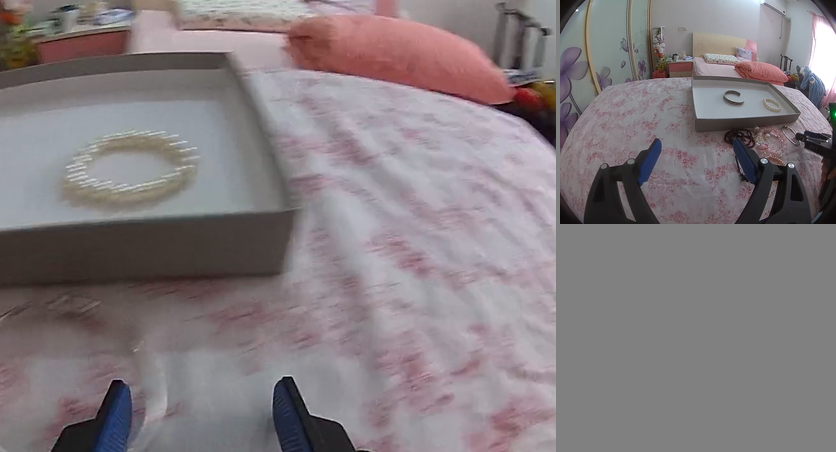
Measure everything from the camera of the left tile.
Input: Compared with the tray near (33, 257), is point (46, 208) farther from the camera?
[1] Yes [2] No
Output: 1
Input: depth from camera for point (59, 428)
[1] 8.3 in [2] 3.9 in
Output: 2
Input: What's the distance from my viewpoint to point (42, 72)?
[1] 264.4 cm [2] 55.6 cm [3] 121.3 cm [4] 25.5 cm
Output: 4
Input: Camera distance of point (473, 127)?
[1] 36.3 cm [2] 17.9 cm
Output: 1
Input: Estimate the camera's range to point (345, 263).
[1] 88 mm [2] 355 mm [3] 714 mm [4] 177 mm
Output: 4
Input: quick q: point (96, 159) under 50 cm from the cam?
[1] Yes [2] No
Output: 1
